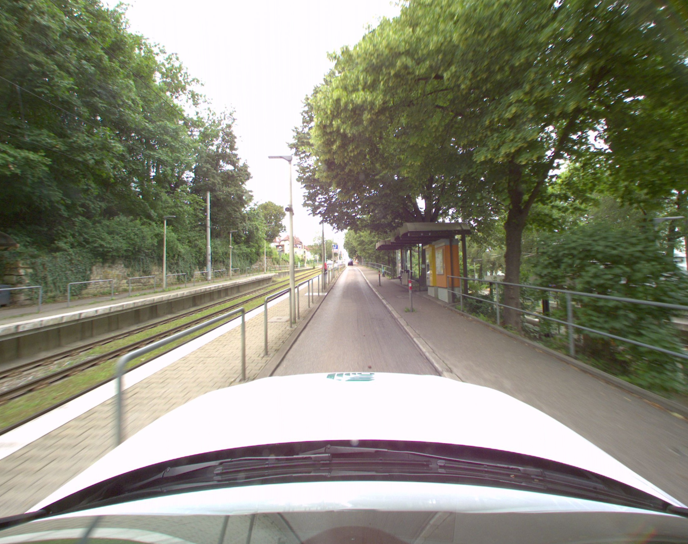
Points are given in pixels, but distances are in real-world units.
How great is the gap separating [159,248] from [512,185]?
2066cm

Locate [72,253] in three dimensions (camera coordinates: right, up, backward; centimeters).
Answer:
(-1254, 84, -1367)

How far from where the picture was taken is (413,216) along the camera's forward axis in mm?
15991

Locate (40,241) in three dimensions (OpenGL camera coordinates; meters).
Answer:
(-13.92, 1.40, -13.58)

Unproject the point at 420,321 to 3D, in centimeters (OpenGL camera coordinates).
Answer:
(182, -115, -696)

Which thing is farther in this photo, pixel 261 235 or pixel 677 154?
pixel 261 235

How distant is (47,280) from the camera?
12351mm

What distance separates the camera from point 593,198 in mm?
7304

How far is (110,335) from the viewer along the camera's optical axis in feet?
38.4

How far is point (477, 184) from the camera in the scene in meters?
7.52

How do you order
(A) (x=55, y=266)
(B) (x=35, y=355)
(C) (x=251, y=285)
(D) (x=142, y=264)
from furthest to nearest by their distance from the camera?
1. (C) (x=251, y=285)
2. (D) (x=142, y=264)
3. (A) (x=55, y=266)
4. (B) (x=35, y=355)

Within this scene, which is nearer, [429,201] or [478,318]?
[478,318]

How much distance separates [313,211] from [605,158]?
11.2m

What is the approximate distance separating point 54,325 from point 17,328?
112 cm

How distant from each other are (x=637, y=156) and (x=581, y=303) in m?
3.19

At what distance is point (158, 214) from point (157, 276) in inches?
181

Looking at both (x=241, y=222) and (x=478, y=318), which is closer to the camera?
(x=478, y=318)

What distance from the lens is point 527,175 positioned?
606 cm

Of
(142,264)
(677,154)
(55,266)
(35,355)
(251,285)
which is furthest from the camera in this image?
(251,285)

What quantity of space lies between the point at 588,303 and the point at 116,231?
778 inches

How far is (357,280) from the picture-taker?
23021mm

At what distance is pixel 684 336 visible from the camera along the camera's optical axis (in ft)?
52.8

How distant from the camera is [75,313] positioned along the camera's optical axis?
993 centimetres
